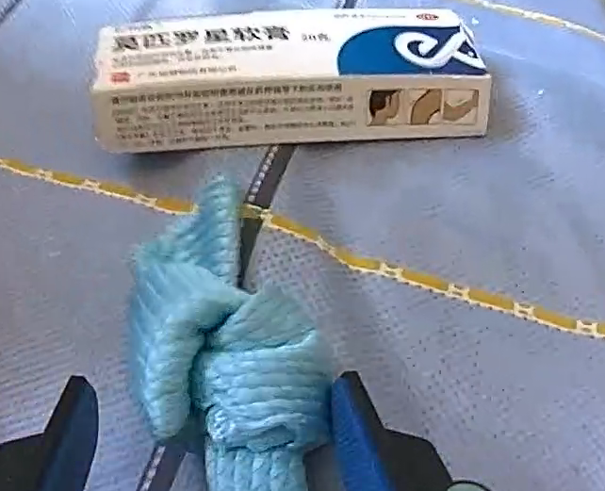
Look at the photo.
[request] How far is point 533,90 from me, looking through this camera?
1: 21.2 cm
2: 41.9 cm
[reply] 1
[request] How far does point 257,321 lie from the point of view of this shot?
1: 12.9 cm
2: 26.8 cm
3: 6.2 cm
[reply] 1
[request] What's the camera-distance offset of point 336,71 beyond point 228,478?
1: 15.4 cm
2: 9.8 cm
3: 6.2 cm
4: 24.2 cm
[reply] 3
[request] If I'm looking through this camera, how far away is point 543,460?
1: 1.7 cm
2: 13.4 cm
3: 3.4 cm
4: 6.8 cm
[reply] 2
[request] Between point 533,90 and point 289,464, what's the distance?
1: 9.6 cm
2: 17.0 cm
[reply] 2
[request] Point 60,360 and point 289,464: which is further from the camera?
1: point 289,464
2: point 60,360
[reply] 2
